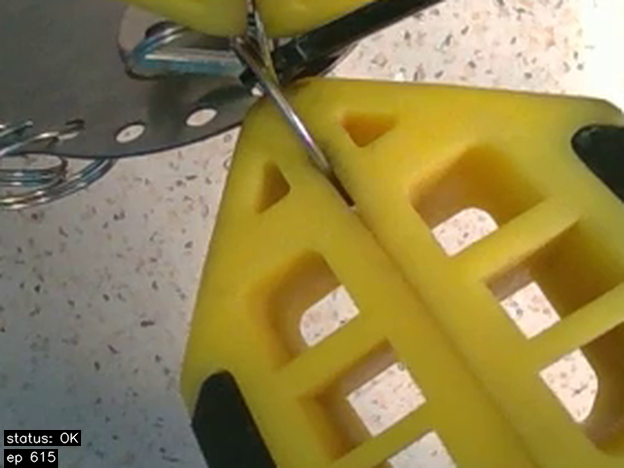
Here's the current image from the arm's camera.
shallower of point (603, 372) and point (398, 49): Point (603, 372).
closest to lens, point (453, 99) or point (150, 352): Point (453, 99).
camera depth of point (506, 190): 87 mm.
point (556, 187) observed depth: 81 mm.
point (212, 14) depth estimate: 86 mm.
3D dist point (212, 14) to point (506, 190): 34 mm.
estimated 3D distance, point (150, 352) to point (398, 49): 120 mm.
